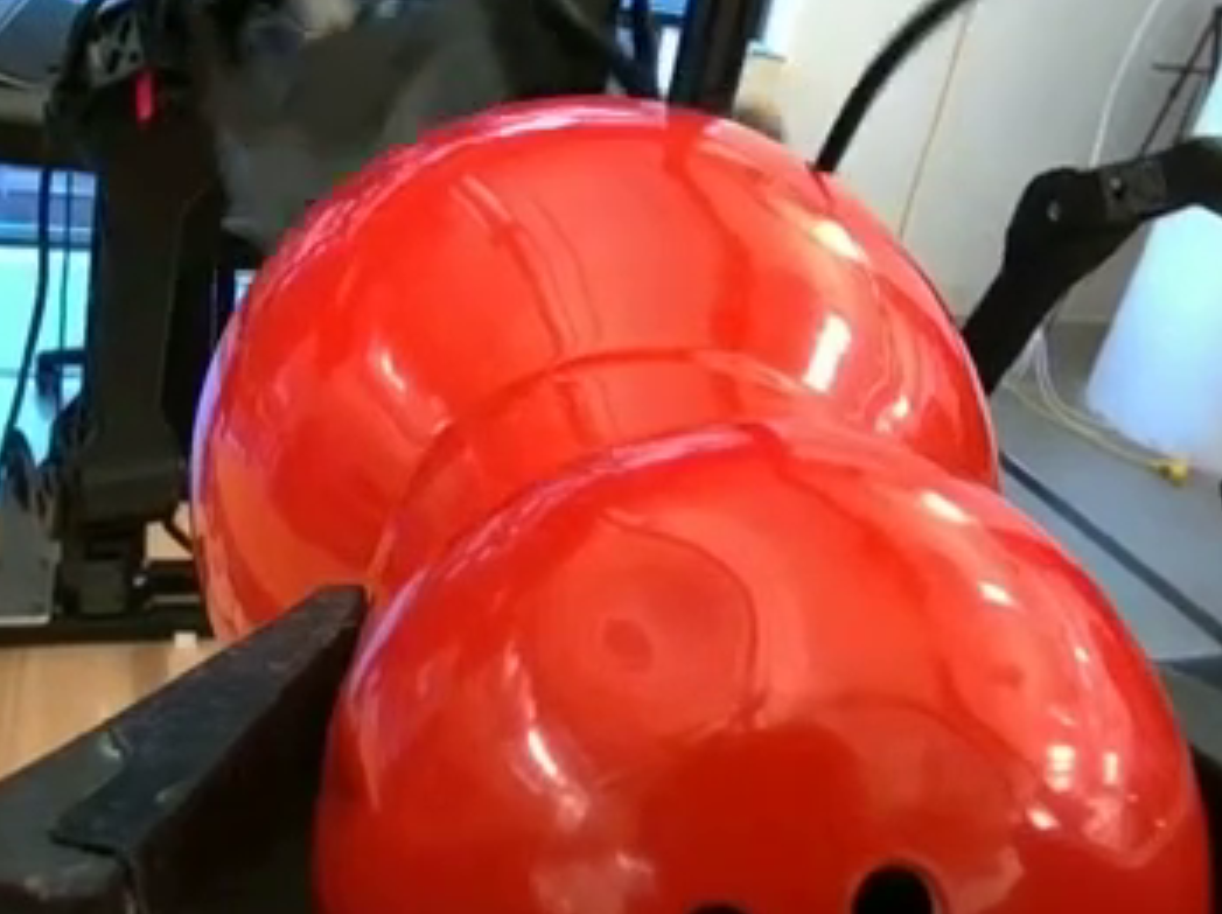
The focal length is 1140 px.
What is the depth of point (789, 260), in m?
0.122
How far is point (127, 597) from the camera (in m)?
0.766
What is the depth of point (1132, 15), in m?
3.341
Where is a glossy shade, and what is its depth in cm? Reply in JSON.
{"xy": [758, 803], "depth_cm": 6.4}
